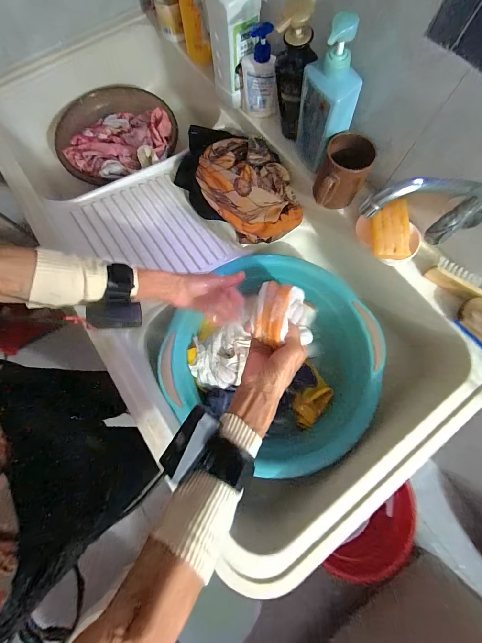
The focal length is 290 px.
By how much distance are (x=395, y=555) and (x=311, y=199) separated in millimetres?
918

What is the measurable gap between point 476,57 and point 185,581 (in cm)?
60.0

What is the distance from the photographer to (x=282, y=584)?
437 mm

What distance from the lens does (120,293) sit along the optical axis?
1.329ft

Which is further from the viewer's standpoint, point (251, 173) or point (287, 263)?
point (287, 263)

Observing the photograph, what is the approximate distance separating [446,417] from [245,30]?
28.58 inches

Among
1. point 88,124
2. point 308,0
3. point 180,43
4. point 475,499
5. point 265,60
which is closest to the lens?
point 308,0

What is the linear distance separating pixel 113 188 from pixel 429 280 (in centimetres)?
66.1

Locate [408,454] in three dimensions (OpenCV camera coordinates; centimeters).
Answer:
(24.4, 18.1, 47.1)

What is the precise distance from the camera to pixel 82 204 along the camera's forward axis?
57.7 cm

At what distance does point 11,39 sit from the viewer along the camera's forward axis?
619 mm

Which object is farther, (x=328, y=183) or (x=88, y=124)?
(x=88, y=124)

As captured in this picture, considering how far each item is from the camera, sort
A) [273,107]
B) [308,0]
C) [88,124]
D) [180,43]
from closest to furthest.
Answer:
[308,0]
[273,107]
[180,43]
[88,124]

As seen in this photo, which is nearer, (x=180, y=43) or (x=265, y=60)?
(x=265, y=60)

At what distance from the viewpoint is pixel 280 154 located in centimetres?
57.3

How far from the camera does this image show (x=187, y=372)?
594 mm

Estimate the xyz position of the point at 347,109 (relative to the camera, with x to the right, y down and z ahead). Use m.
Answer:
(0.171, -0.343, 0.414)

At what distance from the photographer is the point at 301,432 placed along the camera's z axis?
59.1 cm

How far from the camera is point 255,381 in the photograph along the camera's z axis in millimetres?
368

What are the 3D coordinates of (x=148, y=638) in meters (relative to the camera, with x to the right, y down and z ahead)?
(-0.070, 0.228, 0.261)

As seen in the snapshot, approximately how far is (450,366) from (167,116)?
0.850 meters

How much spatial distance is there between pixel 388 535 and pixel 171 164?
3.657ft

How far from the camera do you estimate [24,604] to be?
323 millimetres
